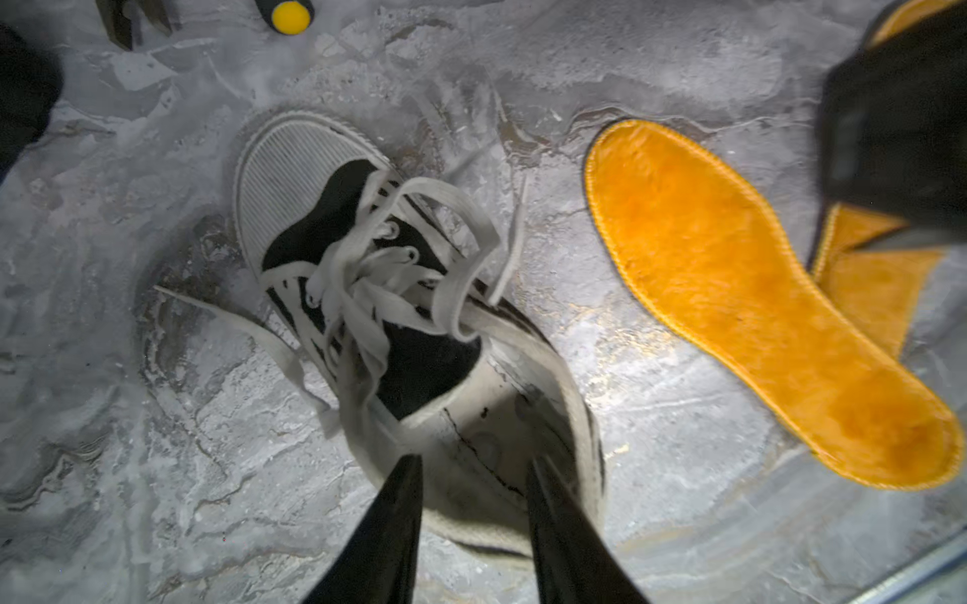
sideways alignment to the shoe	3.7 centimeters left
the orange fleecy insole at pixel [690, 229] side relative to gripper (left/right)	Right
Vertical TCP aim correction toward the shoe (wrist cam)	Up
